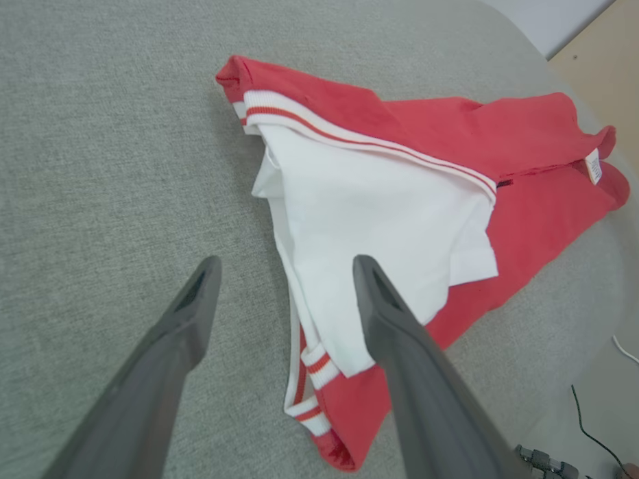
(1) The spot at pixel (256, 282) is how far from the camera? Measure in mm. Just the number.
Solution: 150
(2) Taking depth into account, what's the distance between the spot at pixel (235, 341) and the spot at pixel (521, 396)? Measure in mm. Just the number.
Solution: 177
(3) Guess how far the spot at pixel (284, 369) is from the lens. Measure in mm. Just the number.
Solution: 144
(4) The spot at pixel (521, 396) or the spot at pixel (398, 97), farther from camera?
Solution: spot at pixel (398, 97)
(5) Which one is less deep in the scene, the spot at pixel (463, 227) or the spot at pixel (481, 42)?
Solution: spot at pixel (463, 227)
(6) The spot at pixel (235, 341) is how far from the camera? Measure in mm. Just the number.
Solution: 138
